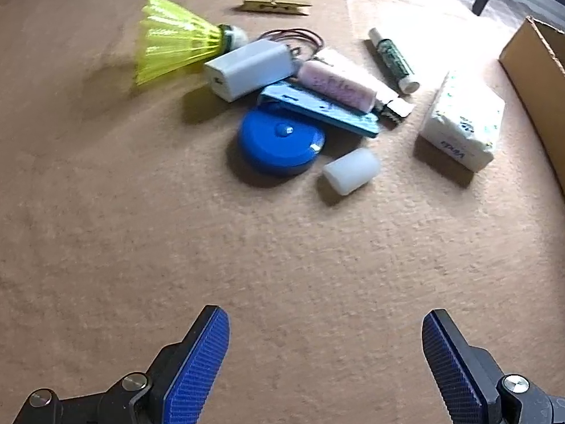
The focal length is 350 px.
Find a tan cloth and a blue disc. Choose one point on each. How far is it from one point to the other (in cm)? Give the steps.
Tan cloth: pixel (56, 221), depth: about 15.8 cm
Blue disc: pixel (277, 144), depth: about 19.6 cm
Gap in the image plane: about 13.5 cm
Depth gap = 19.6 - 15.8 = 3.8 cm
Total distance = sqrt(gap in the image plane^2 + depth gap^2) = sqrt(13.5^2 + 3.8^2) = 14.0 cm
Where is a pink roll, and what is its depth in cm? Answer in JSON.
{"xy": [331, 82], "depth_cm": 21.9}
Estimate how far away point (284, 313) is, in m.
0.173
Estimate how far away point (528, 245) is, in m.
0.230
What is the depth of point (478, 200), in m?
0.233
